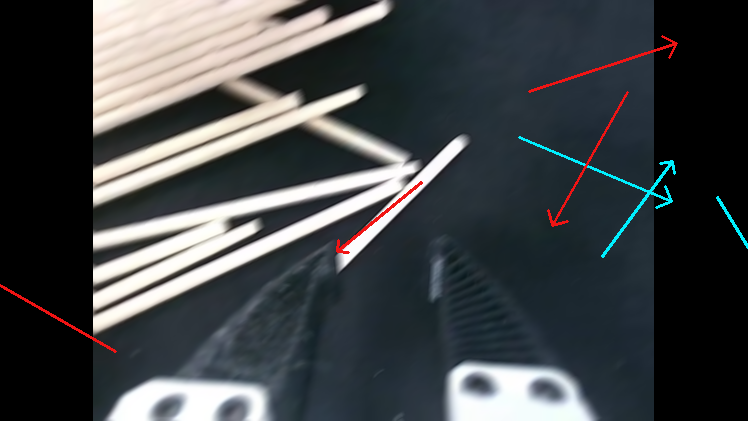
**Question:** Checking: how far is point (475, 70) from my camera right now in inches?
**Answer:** 7.1 inches, roughly.

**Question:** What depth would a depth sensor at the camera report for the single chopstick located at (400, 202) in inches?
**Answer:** I'd say 6.6 inches.

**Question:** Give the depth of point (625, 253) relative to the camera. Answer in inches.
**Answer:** 6.9 inches from the camera.

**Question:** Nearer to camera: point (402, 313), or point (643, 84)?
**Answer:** Point (402, 313) is closer.

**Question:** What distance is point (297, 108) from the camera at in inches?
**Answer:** Somewhere near 6.7 inches.

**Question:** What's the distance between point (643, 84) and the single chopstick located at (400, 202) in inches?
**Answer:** About 5.1 inches.

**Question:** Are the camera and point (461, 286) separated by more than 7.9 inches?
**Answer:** No

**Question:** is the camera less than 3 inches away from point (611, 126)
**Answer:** No

